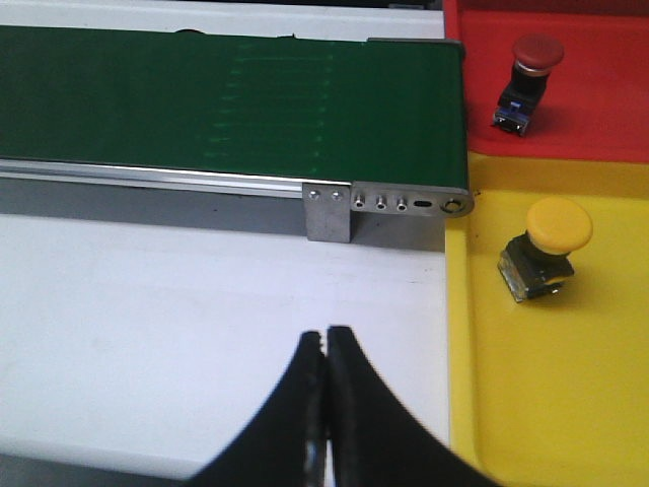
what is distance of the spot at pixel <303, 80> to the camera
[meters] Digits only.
0.389
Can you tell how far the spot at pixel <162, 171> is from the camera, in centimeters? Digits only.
34.5
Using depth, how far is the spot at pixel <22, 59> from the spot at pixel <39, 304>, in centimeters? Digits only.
20.6
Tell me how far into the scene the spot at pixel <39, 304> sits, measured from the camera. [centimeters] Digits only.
36.9
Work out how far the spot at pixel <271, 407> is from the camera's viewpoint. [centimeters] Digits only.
8.1
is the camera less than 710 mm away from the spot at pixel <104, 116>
Yes
